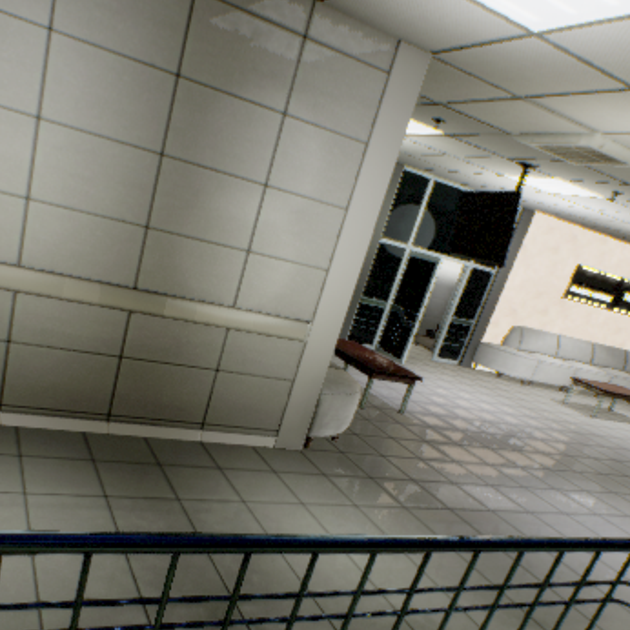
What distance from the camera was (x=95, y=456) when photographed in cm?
394

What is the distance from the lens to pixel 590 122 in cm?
571

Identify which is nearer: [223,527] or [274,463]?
[223,527]

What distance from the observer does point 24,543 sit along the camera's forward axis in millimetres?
1341

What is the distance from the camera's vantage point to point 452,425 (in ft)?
26.1

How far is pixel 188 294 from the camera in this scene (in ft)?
14.6

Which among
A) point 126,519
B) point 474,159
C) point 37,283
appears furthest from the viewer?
point 474,159

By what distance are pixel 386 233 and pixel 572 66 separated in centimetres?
695

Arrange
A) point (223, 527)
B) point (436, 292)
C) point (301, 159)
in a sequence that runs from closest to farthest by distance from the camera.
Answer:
1. point (223, 527)
2. point (301, 159)
3. point (436, 292)

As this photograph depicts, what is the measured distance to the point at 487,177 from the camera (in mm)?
10124

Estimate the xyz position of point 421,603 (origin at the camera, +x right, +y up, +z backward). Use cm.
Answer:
(65, -176, -343)

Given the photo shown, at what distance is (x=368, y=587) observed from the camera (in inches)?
134

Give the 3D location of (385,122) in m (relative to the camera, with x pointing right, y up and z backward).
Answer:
(0.48, 1.39, -4.89)

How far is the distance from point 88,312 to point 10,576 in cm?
209

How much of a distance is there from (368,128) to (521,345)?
9.66 m

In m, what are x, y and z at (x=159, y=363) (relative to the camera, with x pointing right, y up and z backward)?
(-1.24, -0.39, -4.47)

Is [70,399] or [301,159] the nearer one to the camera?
[70,399]

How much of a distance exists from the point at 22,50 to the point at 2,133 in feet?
1.59

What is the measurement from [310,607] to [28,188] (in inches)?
123

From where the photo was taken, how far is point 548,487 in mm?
6543

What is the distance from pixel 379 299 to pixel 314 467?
6.99m

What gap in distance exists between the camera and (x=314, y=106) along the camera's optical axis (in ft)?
15.1

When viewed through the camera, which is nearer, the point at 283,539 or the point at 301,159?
the point at 283,539
